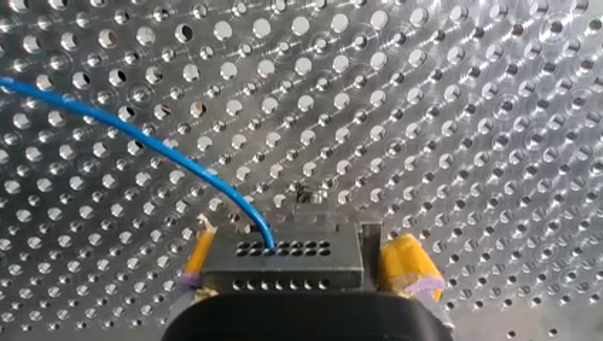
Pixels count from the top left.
* **point <563, 134> distance from lens:** 24.4 centimeters.
* **point <147, 151> distance from lens:** 24.9 centimeters.
* **point <57, 203> distance from lens:** 26.3 centimeters.
* **point <182, 169> distance from lens:** 25.4 centimeters.
